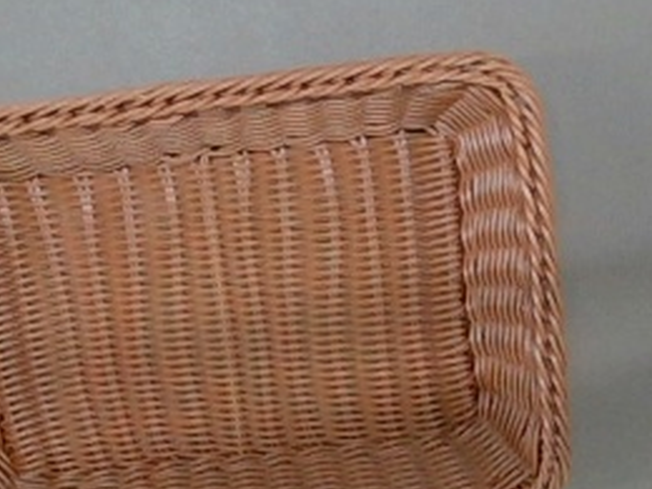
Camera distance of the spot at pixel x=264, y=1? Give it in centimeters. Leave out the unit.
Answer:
52.0
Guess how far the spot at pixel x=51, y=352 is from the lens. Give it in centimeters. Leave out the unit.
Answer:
53.3
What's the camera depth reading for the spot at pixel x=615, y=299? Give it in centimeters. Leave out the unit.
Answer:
55.0
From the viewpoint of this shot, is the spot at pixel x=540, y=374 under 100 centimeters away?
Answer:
Yes.
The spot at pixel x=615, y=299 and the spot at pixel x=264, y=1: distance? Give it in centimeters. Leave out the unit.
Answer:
25.2
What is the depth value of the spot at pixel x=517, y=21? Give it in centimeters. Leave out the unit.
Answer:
52.9
